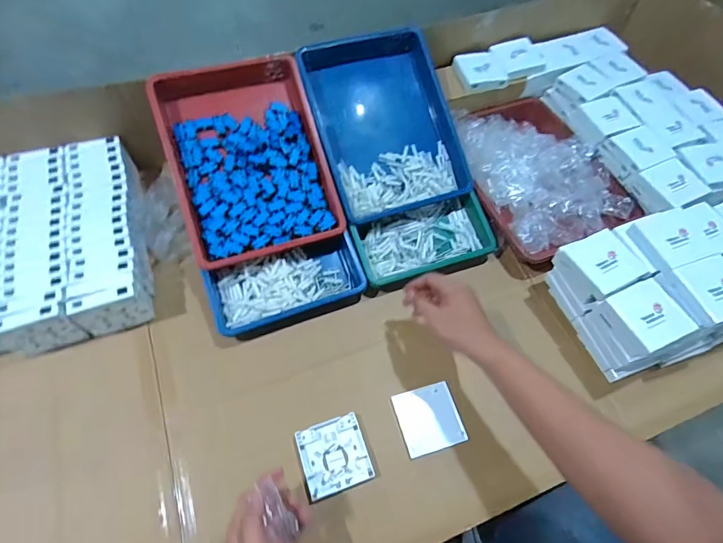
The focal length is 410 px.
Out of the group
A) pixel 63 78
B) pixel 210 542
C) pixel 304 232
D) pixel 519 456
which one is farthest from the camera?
pixel 63 78

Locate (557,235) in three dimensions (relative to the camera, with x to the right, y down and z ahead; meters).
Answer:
(0.336, -0.061, 0.702)

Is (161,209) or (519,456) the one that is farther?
(161,209)

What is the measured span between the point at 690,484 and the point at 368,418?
353 mm

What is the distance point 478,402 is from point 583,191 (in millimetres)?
440

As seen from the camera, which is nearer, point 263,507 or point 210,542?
point 263,507

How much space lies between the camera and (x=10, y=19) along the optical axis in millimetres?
1891

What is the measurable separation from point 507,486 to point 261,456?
1.095 ft

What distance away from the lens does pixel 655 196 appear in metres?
0.683

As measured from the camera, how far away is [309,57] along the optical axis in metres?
0.680

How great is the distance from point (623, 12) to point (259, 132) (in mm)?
759

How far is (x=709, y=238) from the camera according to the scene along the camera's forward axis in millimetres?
580

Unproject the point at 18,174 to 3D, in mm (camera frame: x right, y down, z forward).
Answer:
(-543, -153, 650)

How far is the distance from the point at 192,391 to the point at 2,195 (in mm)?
422

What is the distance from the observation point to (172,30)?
2117 millimetres

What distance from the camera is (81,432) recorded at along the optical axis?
1.868ft

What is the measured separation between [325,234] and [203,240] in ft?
0.616

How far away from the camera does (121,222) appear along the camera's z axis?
0.619m

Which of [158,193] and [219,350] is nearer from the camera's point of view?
[219,350]

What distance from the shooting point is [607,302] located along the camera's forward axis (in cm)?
56.1

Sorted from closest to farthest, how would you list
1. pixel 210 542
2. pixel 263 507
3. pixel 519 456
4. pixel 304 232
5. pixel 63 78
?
pixel 263 507
pixel 210 542
pixel 519 456
pixel 304 232
pixel 63 78

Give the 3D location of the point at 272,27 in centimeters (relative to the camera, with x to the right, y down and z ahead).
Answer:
(-48.4, -132.2, 222.0)

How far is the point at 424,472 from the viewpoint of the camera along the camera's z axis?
1.798ft
